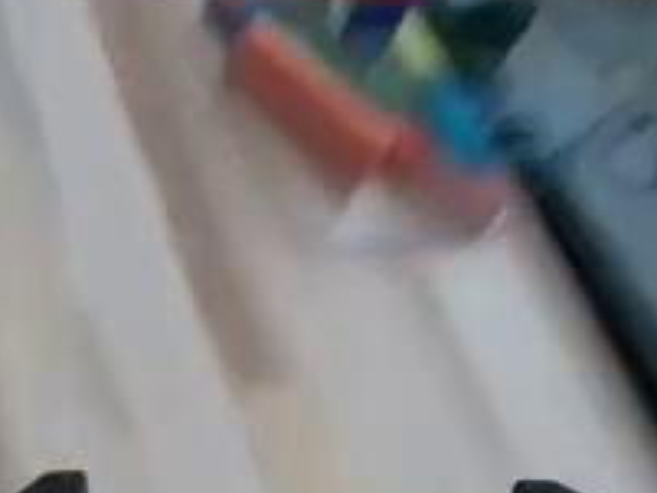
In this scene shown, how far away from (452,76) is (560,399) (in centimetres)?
20.9

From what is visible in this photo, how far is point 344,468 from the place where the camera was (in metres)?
0.42

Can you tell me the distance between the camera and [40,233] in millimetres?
424

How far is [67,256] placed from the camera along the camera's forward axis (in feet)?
1.39

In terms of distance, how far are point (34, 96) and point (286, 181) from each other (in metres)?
0.13

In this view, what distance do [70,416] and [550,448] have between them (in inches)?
8.87

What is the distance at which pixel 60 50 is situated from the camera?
1.656ft

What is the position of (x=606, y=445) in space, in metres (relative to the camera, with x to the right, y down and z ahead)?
(0.129, 0.094, 0.507)

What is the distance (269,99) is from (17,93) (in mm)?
127

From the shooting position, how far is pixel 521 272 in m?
0.56

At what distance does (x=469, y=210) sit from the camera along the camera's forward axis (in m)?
0.56

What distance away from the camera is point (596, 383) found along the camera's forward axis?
53.4 cm

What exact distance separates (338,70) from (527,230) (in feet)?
0.45

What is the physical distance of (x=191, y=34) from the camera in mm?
563

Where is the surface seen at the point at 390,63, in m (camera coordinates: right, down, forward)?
(0.032, -0.098, 0.593)

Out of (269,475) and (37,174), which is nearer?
(269,475)

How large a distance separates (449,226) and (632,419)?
0.13 meters

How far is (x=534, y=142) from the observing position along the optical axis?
616 mm

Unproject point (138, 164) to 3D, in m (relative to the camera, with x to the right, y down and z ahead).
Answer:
(-0.087, -0.037, 0.480)
